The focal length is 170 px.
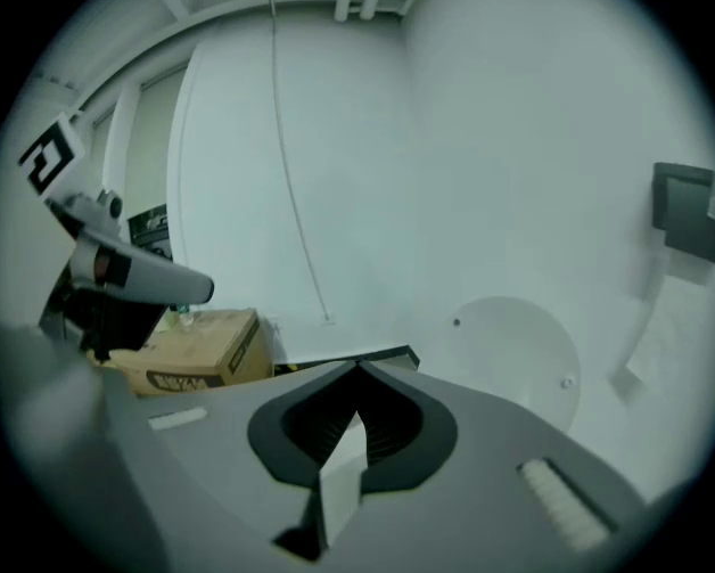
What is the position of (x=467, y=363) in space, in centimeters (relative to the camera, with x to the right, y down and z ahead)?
(24.1, 17.3, 32.3)

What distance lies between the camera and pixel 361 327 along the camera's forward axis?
1141mm

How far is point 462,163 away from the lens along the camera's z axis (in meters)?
0.54

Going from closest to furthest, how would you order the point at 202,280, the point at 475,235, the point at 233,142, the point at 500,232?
the point at 202,280, the point at 500,232, the point at 475,235, the point at 233,142

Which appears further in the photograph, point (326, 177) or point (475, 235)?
point (326, 177)

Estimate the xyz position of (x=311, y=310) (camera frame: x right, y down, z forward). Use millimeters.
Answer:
(-285, 149, 1041)

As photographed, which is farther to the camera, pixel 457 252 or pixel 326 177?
pixel 326 177

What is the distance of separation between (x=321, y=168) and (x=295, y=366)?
125.1 centimetres

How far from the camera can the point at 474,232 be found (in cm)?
57.2

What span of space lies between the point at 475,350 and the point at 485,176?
0.59 m

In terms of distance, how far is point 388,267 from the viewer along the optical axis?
1029 mm

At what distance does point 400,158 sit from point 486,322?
95.4 centimetres

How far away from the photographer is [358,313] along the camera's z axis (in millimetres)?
1103

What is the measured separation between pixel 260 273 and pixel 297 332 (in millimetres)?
435

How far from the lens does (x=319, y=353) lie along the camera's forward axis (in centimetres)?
115.4

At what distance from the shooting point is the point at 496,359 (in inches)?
10.42

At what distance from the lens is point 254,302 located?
38.09 inches

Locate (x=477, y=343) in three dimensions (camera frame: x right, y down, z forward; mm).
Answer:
(251, 121, 307)

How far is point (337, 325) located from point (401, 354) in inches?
22.41

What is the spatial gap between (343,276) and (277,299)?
1.388 feet

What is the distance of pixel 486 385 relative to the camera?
0.901 ft

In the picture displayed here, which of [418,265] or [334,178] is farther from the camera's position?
[418,265]

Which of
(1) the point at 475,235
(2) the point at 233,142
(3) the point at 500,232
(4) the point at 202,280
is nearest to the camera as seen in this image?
(4) the point at 202,280
